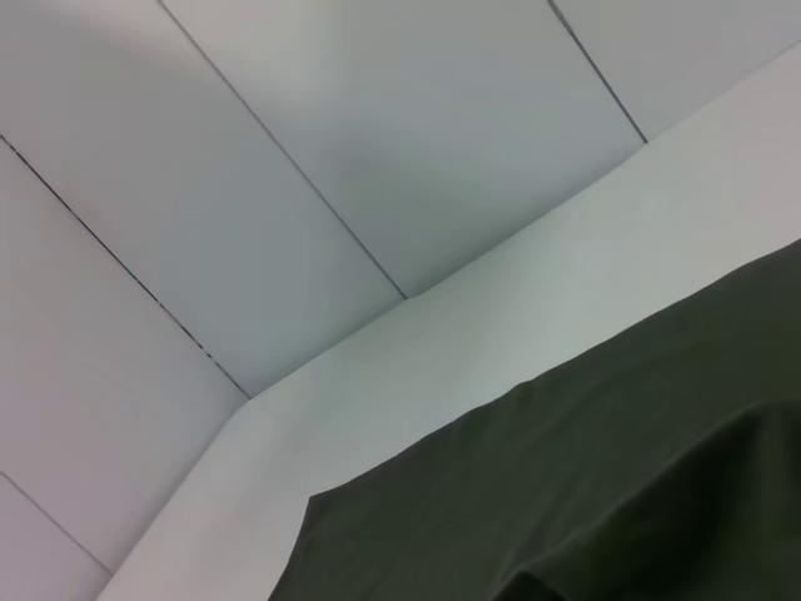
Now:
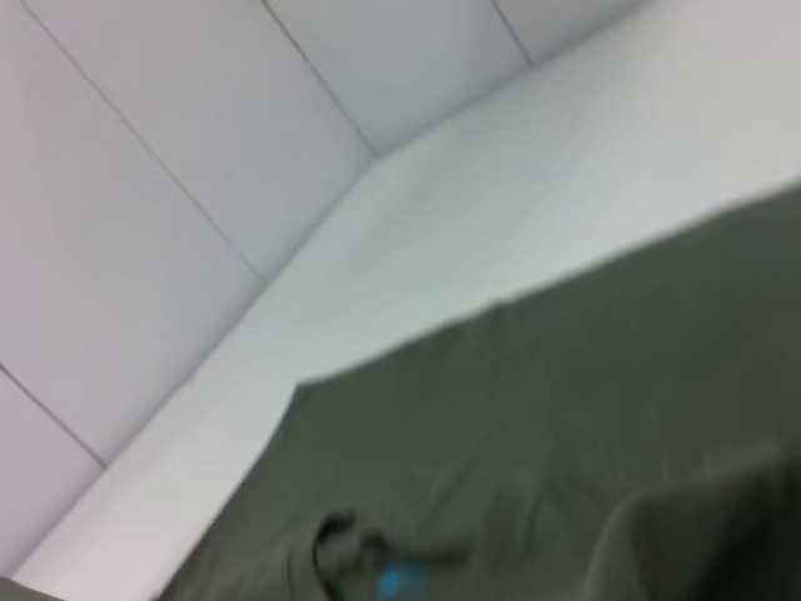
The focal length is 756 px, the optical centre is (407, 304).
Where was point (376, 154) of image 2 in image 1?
[243, 391]
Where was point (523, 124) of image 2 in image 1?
[403, 364]
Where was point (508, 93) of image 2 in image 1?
[383, 322]
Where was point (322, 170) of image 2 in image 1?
[179, 419]
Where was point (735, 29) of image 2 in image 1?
[625, 260]
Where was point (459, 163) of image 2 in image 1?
[335, 412]
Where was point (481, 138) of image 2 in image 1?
[357, 379]
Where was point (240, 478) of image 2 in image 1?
out of view
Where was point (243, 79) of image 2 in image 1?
[78, 327]
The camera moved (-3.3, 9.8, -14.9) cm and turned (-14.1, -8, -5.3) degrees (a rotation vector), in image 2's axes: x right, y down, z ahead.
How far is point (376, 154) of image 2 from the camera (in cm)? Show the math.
Match in image 1: (243, 391)
Lens distortion: small
Corrected for the turn = (243, 391) rotated by (14.1, 8, 5.3) degrees = (352, 194)
Parallax in y = 194 - 154 = 40 px
Pixels from centre = 194 - 304 = -110 px
Depth = (focal length * move down - pixels from centre * move ahead) / parallax = (756 * 9.8 - (-110) * (-14.9)) / 40 = (7408.8 - 1639) / 40 = 5769.8 / 40 = 144.2 cm
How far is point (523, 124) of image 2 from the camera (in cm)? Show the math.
Match in image 1: (403, 364)
Lens distortion: small
Corrected for the turn = (403, 364) rotated by (14.1, 8, 5.3) degrees = (513, 181)
Parallax in y = 181 - 124 = 57 px
Pixels from centre = 181 - 304 = -123 px
Depth = (focal length * move down - pixels from centre * move ahead) / parallax = (756 * 9.8 - (-123) * (-14.9)) / 57 = (7408.8 - 1832.7) / 57 = 5576.1 / 57 = 97.8 cm
